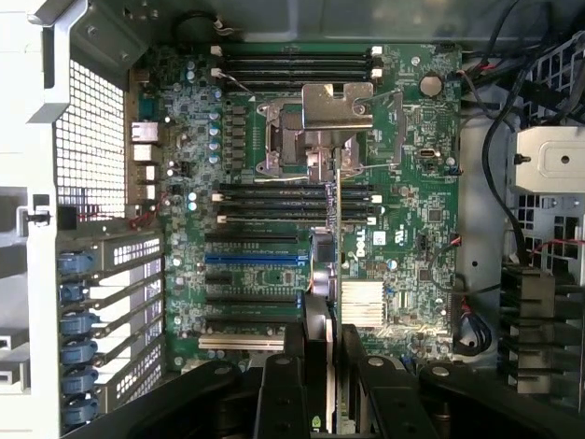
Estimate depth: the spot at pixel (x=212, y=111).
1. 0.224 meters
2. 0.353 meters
2
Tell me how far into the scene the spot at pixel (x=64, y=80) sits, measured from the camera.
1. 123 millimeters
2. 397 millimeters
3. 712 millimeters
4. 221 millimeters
4
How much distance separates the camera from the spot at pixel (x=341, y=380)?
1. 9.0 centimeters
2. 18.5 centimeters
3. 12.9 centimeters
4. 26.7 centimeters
3
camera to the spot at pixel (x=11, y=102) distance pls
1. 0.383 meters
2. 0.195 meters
1
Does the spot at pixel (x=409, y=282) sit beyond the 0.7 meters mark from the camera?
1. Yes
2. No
2
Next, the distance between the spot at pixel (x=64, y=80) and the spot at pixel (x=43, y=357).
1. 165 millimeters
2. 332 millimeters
1
